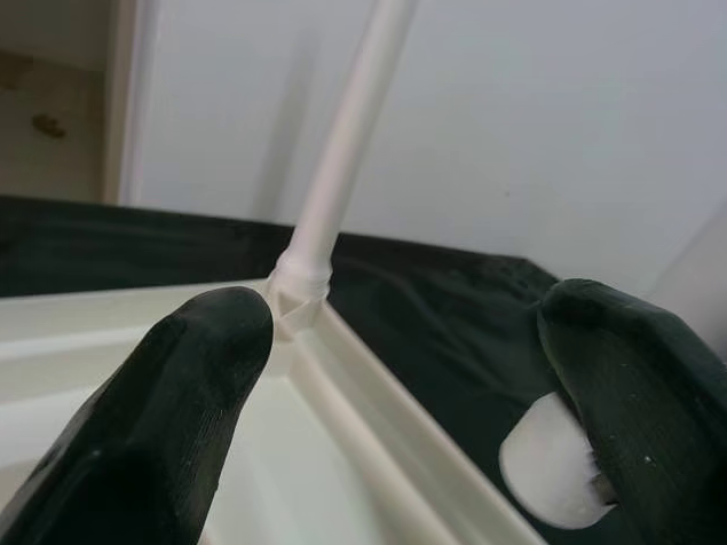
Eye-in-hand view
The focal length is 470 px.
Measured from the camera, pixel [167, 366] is 6.5 centimetres away.
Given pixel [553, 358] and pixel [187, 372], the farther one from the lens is pixel [553, 358].
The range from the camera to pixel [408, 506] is 26.4 centimetres.
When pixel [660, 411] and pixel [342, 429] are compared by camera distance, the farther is pixel [342, 429].
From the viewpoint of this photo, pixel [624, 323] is 7.5 centimetres away.
